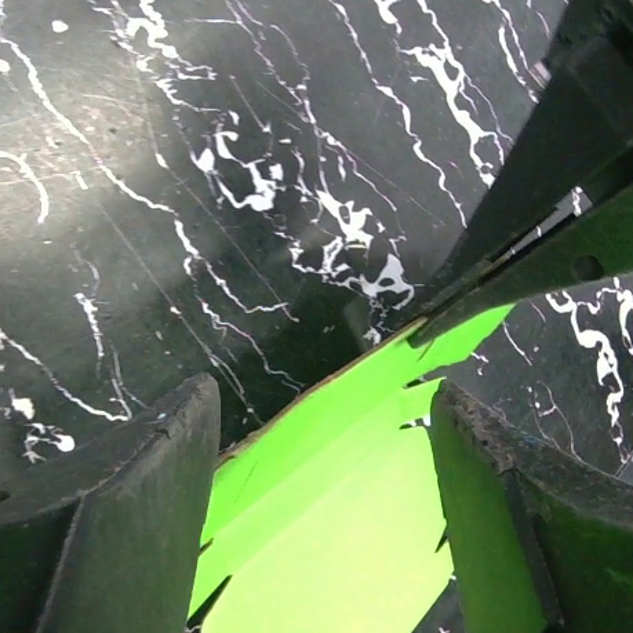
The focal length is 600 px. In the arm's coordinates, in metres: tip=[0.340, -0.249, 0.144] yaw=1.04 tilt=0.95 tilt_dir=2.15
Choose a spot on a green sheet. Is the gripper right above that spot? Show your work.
Green sheet: pixel (337, 526)
Spot straight below the gripper: (169, 337)
Error right in the picture ≈ 0.077 m
Error up in the picture ≈ -0.096 m
Picture right, in the arm's axes = (cos(yaw), sin(yaw)) = (cos(1.04), sin(1.04)) = (0.506, 0.862)
Picture up, in the arm's axes = (-sin(yaw), cos(yaw)) = (-0.862, 0.506)
Move = error right × picture right + error up × picture up = 0.077 × (0.506, 0.862) + (-0.096) × (-0.862, 0.506) = (0.122, 0.018) m
New position = tip + move = (0.340, -0.249) + (0.122, 0.018) = (0.462, -0.231) m
Length of the move = √(0.122² + 0.018²) = 0.123 m
Lined up (within 0.02 m)? 0.123 ≥ 0.02, so no
